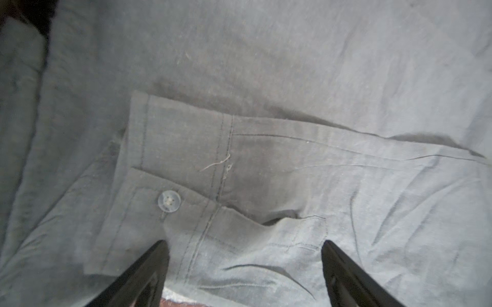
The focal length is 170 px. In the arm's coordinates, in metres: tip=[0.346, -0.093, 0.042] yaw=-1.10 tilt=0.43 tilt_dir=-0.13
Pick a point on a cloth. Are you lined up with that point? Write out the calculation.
Cloth: pixel (378, 69)
Where the gripper would land: (234, 227)
Error right in the picture: about 0.117 m
Error up in the picture: about 0.106 m
Picture right, in the arm's axes = (cos(yaw), sin(yaw)) = (cos(-1.10), sin(-1.10)) = (0.454, -0.891)
Picture up, in the arm's axes = (-sin(yaw), cos(yaw)) = (0.891, 0.454)
Move = error right * picture right + error up * picture up = 0.117 * (0.454, -0.891) + 0.106 * (0.891, 0.454) = (0.148, -0.056) m
Goal = tip + move = (0.346, -0.093) + (0.148, -0.056) = (0.494, -0.149) m
Length of the move = sqrt(0.148^2 + (-0.056)^2) = 0.158 m
Lined up (within 0.02 m)? 0.158 >= 0.02, so no
